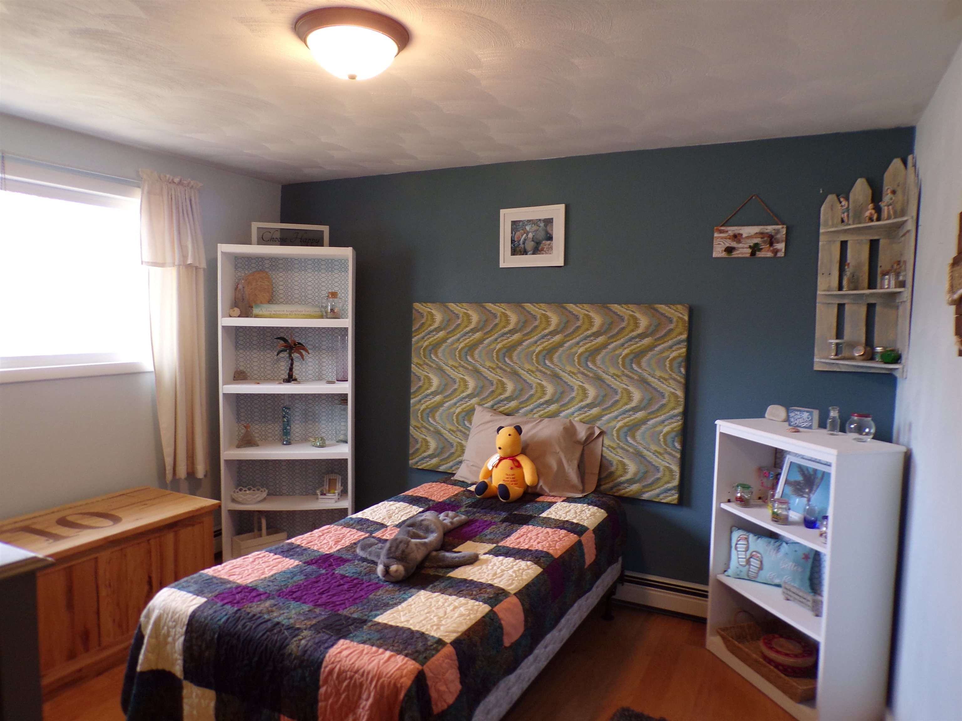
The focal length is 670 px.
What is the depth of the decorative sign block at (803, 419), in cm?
295.4
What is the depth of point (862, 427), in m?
2.596
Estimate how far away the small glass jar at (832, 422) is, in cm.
279.0
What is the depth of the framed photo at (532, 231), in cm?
367.9
